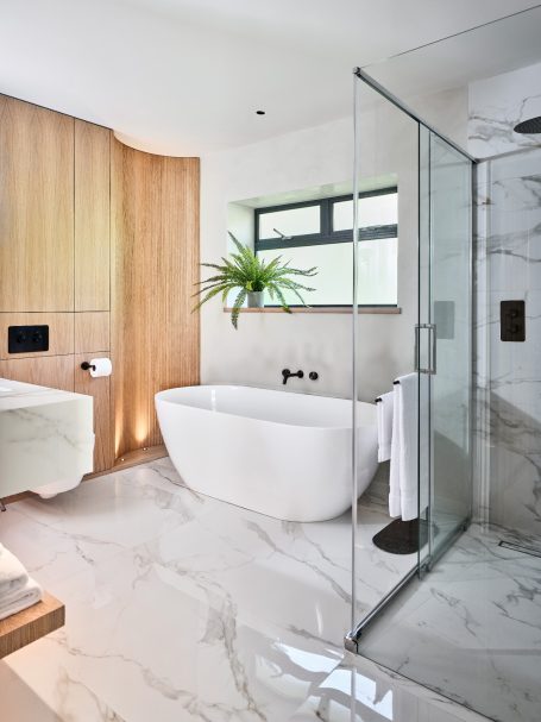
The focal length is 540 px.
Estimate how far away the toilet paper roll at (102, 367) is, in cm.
359.2
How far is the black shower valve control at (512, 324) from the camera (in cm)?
172.2
